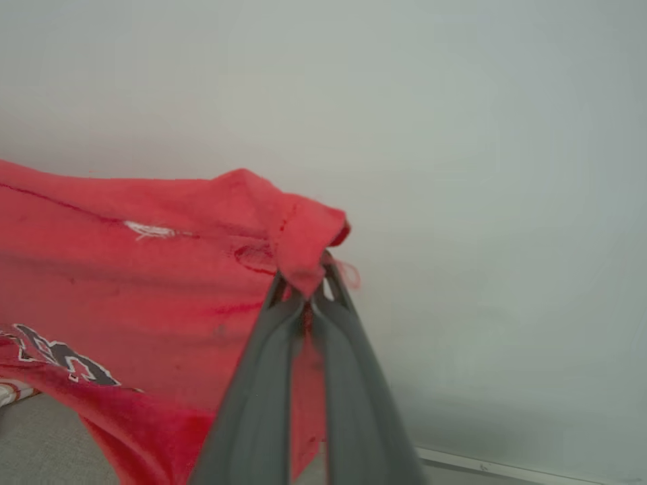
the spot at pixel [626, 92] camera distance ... 18.1 centimetres
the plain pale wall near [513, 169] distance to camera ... 21.6 centimetres
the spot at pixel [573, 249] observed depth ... 25.0 centimetres
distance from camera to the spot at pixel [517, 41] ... 17.5 centimetres
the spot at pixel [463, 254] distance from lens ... 26.4 centimetres
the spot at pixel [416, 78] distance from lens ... 19.0 centimetres
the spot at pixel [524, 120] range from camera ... 19.7 centimetres
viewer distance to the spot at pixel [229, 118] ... 21.2 centimetres
